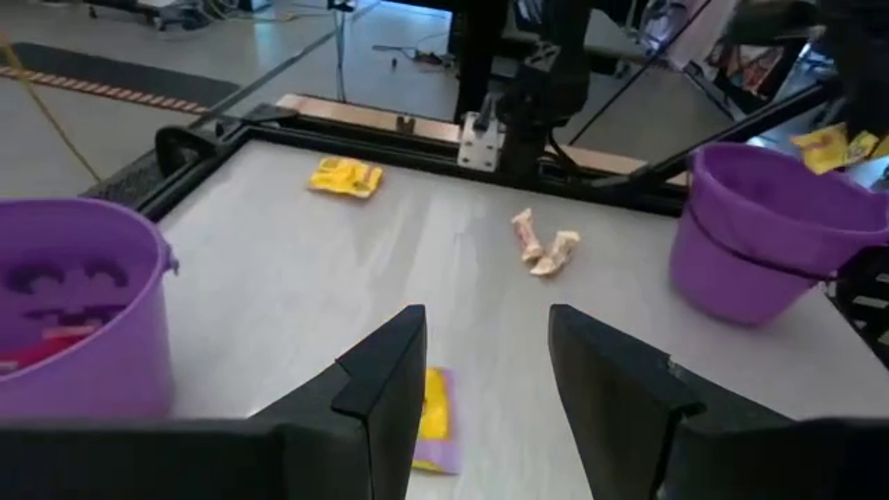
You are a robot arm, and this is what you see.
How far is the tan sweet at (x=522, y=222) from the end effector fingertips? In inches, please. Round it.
My estimate: 16 inches.

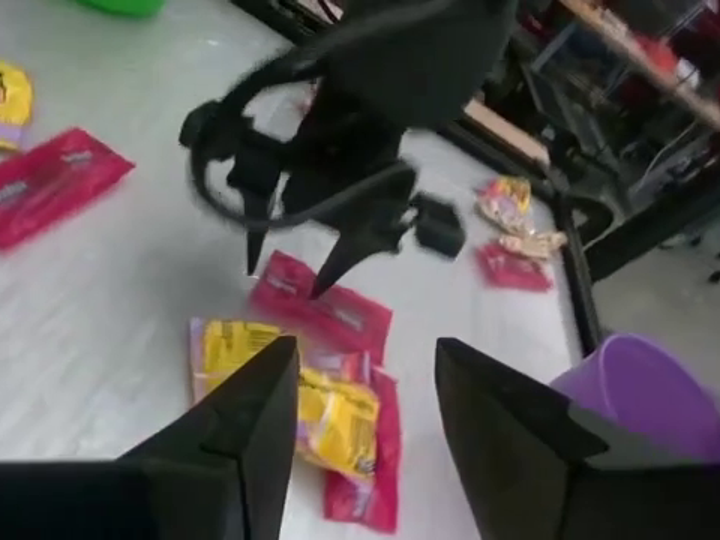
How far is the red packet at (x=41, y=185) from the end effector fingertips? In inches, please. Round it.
My estimate: 11 inches.

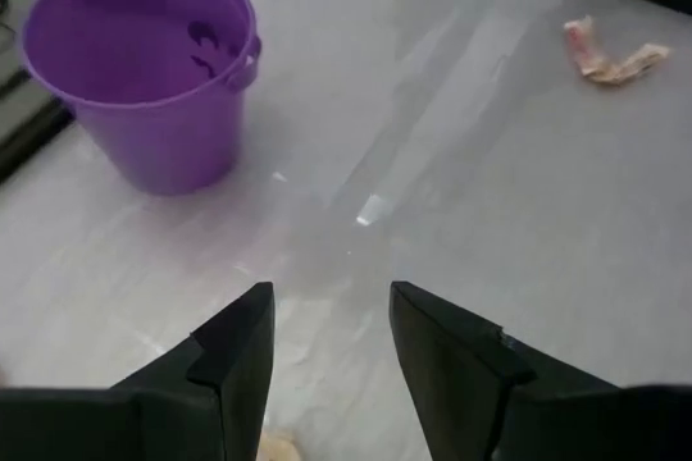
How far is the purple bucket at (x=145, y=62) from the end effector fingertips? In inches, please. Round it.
My estimate: 13 inches.

